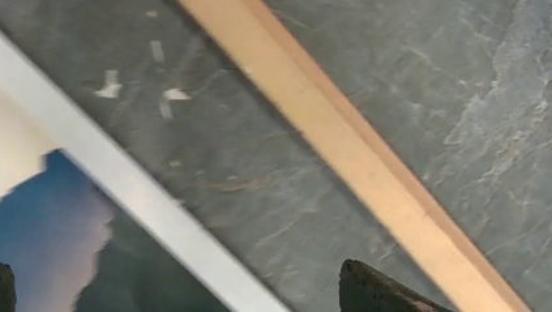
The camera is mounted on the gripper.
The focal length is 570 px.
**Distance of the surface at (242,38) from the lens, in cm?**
20.8 cm

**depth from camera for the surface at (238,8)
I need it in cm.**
20.5 cm

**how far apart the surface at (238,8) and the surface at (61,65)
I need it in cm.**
6.8 cm

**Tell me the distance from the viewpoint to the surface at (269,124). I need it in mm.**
218 mm

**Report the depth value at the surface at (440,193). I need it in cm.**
23.3 cm

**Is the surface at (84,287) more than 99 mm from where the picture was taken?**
yes

